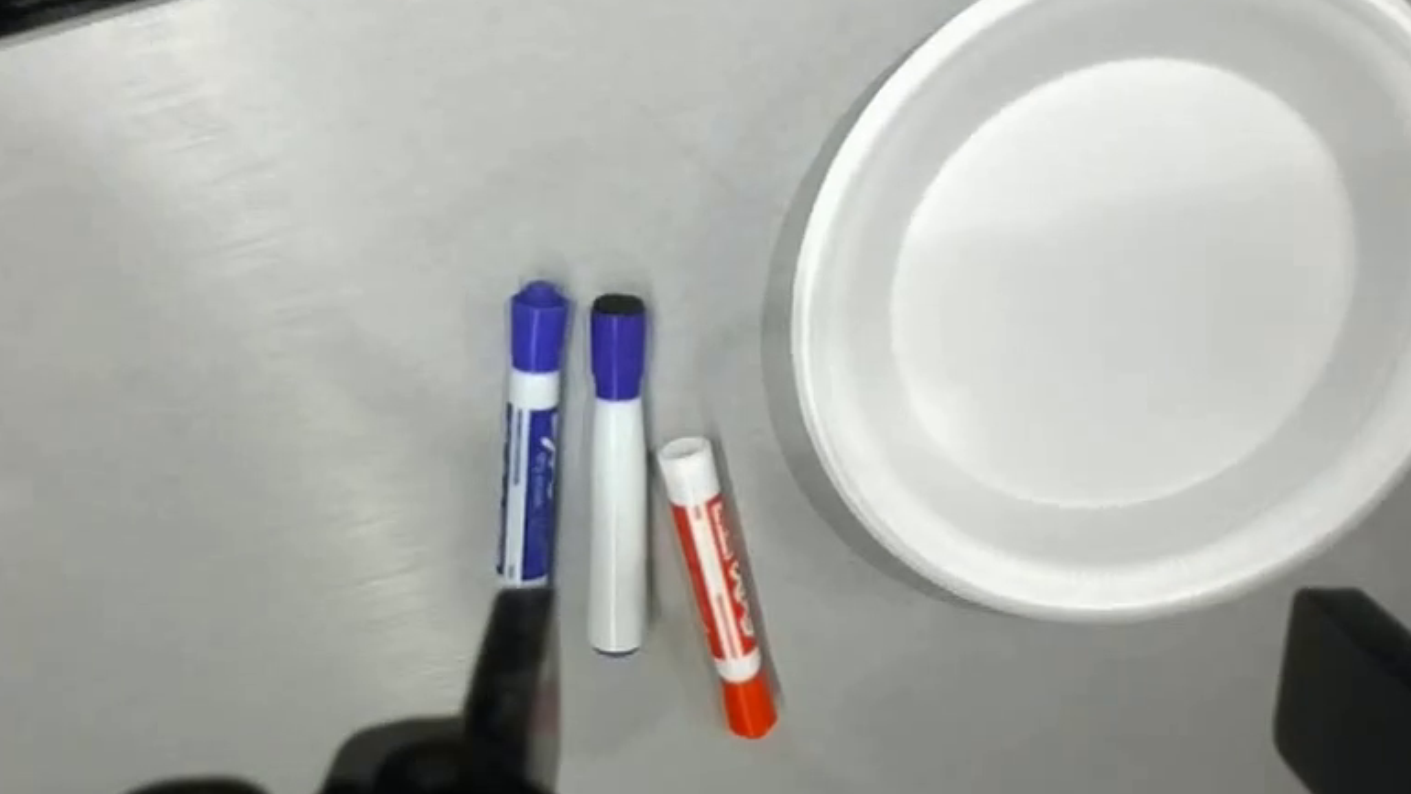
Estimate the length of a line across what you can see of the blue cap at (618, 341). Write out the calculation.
Physical size ≈ 3.4 cm
Endpoints: (618, 296), (618, 400)
Size in the image = 400 - 296 = 104 px
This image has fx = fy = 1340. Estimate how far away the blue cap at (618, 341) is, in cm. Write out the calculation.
Distance from the camera = focal length * physical size / size in the image = 1340 * 3.4 / 104 = 43.8 cm
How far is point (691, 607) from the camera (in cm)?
49.2
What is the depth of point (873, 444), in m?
0.45
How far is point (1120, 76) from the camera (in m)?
0.41
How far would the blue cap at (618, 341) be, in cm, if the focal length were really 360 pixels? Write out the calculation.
Distance from the camera = focal length * physical size / size in the image = 360 * 3.4 / 104 = 11.8 cm
